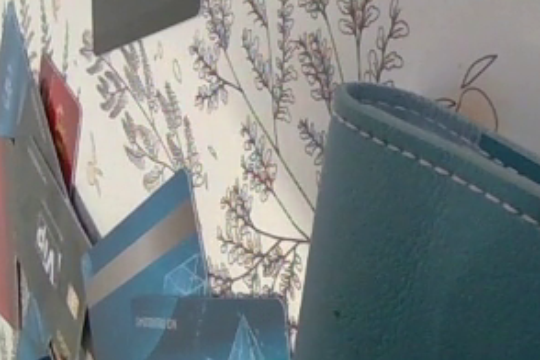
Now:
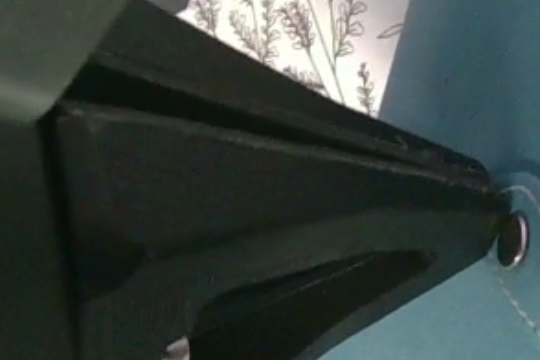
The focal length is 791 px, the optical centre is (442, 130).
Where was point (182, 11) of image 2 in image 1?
[194, 18]
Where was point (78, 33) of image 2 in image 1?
moved
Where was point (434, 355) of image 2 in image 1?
out of view
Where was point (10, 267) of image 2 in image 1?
out of view
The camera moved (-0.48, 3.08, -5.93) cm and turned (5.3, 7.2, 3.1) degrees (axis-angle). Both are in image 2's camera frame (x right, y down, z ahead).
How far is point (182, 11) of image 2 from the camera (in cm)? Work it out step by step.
In image 1: (194, 18)
Lens distortion: small
Corrected for the turn = (194, 18) rotated by (-5.3, -7.2, -3.1) degrees = (78, 105)
Disparity in x = 78 − 182 = -104 px
Pixels from centre = 78 − 442 = -364 px
Depth = (focal length × move right − pixels from centre × move ahead) / disparity = (791 × (-0.48) − (-364) × (-5.93)) / (-104) = (-379.68 − 2158.52) / (-104) = -2538.2 / (-104) = 24.4 cm
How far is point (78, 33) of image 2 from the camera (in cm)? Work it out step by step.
In image 1: it moved, so can't triangulate
Depth by eye ≈ 5.3 cm
